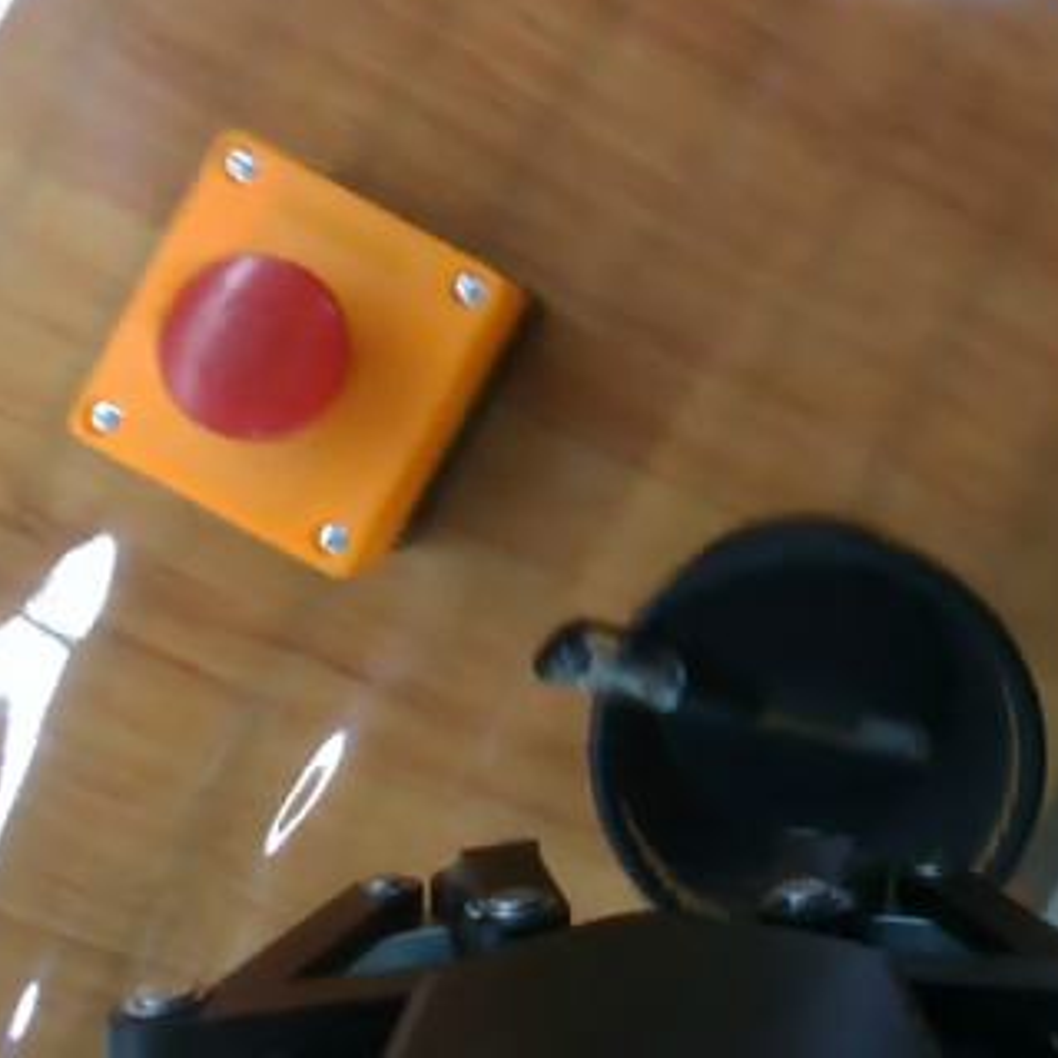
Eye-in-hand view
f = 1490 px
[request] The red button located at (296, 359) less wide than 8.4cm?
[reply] yes
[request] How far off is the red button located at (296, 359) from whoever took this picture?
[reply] Looks like 30.8cm.
